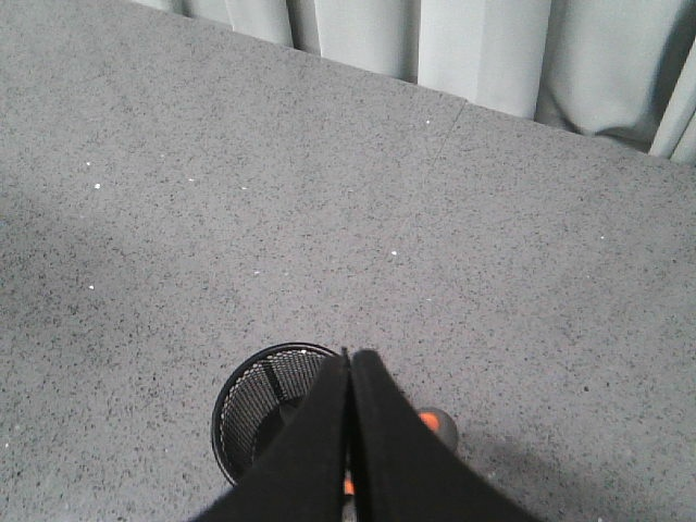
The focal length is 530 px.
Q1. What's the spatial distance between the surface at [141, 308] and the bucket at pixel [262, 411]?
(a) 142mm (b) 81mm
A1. (a)

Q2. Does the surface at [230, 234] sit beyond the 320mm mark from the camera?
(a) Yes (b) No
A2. (a)

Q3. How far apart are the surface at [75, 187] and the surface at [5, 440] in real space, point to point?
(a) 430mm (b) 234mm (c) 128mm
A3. (b)

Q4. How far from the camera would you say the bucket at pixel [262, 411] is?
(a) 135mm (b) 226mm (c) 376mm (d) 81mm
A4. (c)

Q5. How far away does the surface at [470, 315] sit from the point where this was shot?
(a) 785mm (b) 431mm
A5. (b)

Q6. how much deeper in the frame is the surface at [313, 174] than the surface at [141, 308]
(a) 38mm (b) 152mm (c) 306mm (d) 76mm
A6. (d)

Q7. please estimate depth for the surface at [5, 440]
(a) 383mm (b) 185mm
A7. (a)

